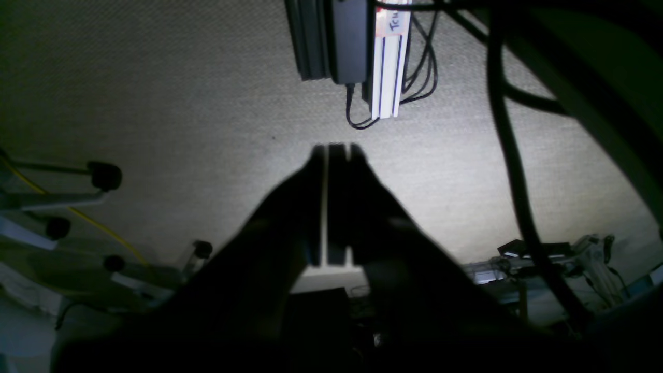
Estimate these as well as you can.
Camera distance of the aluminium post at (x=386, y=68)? 54 cm
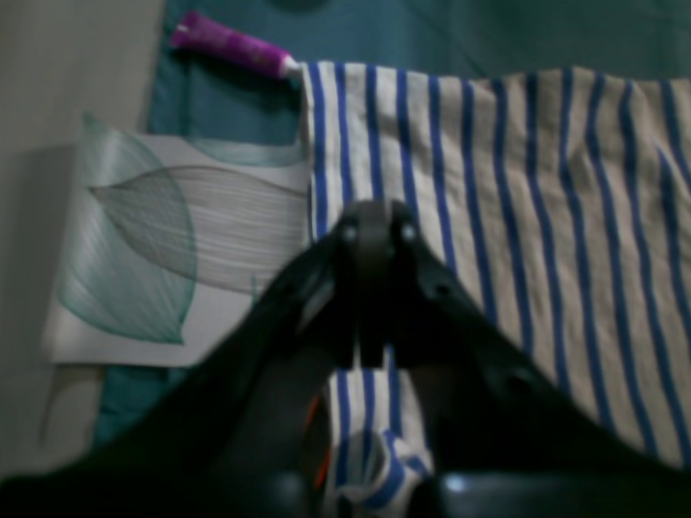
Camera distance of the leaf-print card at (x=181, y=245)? 21 cm
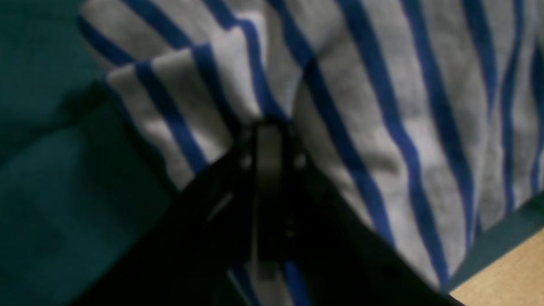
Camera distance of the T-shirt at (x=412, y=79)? 13 cm
